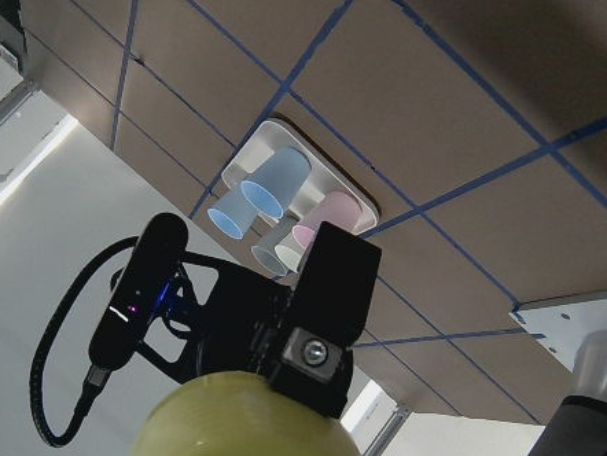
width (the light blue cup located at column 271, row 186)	63 millimeters
